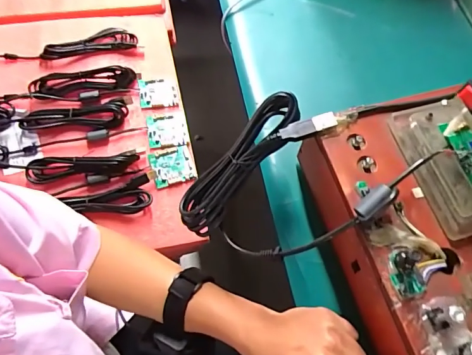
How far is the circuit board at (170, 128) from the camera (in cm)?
60.7
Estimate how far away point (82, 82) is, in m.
0.61
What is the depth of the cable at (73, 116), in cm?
59.7
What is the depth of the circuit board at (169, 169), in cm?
58.0
